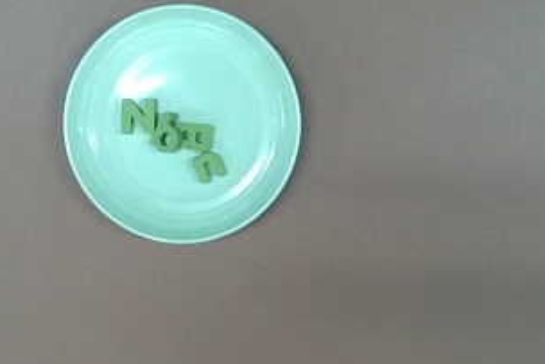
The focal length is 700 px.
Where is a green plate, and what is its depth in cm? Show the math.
Pixel: (242, 54)
Edge pixels: (181, 6), (181, 244)
Size in pixels = 244 − 6 = 238 px
Physical size ≈ 20.0 cm
Depth = focal length × physical size ÷ size in pixels = 700 × 20.0 ÷ 238 = 58.8 cm
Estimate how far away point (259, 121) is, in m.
0.599
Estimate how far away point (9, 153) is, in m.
0.616
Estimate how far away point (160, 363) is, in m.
0.642
